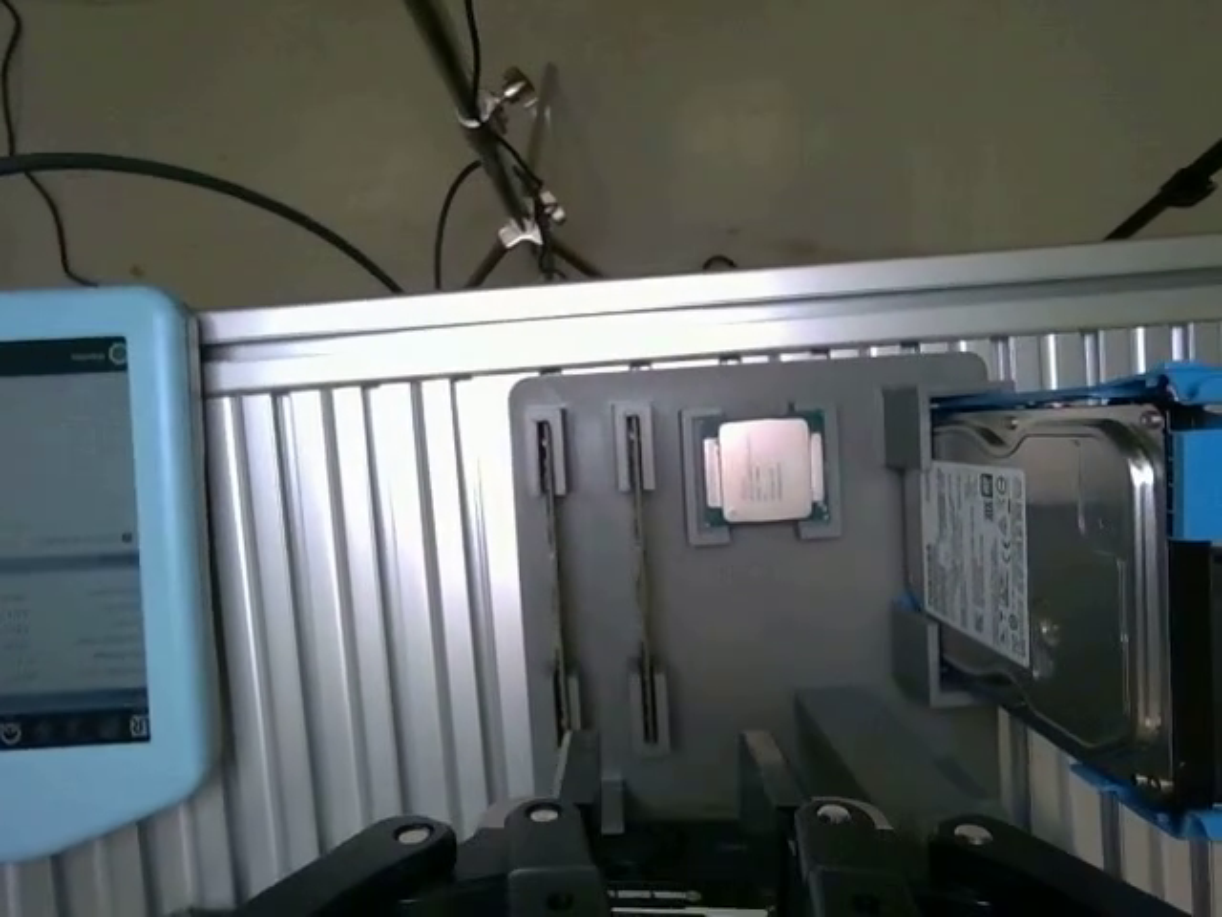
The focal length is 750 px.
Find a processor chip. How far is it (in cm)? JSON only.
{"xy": [764, 469], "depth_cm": 31.1}
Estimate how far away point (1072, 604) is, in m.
0.207
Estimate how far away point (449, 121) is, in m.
1.176
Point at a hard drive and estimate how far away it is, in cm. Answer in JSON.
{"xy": [1060, 595], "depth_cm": 21.2}
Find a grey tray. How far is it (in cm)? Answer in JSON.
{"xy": [764, 633], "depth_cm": 32.8}
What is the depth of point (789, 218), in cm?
118.3
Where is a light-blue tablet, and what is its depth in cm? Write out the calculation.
Location: (86, 554)
Edge pixels: (110, 287), (110, 830)
Size in pixels = 830 − 287 = 543 px
Actual size ≈ 21.8 cm
Depth = focal length × actual size ÷ size in pixels = 750 × 21.8 ÷ 543 = 30.1 cm
